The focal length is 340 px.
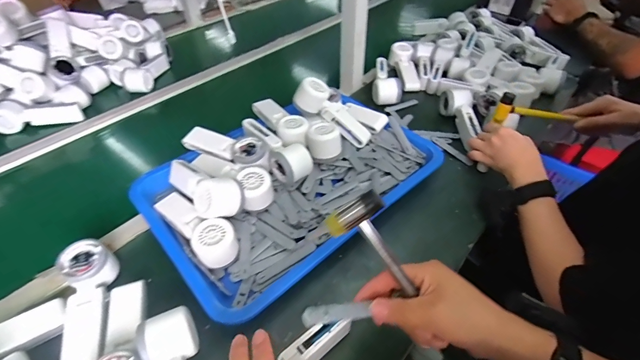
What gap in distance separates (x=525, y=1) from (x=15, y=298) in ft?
5.034

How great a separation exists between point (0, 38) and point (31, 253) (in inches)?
18.94

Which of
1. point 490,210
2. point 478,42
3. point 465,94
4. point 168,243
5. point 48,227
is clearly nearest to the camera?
point 168,243

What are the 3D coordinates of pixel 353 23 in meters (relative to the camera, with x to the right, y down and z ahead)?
(0.072, -0.336, 0.722)

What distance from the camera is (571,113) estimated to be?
0.624m

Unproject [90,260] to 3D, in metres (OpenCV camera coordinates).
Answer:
(-0.306, 0.107, 0.448)

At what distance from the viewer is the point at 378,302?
33.2 cm

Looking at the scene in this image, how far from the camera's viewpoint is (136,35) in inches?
37.55

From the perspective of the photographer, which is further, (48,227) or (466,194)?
(48,227)

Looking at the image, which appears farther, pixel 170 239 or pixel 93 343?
pixel 170 239

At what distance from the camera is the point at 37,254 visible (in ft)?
2.528

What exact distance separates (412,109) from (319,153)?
335 millimetres

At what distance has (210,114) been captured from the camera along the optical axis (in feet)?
5.735

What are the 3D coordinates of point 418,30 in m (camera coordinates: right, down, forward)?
(0.326, -0.493, 1.110)

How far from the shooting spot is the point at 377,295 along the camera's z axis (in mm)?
342

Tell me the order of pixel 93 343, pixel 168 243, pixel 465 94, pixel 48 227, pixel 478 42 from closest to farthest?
pixel 93 343
pixel 168 243
pixel 465 94
pixel 48 227
pixel 478 42

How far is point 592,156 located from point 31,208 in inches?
65.72

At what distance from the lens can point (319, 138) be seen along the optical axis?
1.911ft

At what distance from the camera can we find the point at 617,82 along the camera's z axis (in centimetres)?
105.0

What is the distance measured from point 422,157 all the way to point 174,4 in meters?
1.259

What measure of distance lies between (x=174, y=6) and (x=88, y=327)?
4.392 ft

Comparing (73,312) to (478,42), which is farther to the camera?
(478,42)

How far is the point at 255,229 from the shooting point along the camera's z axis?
20.59 inches
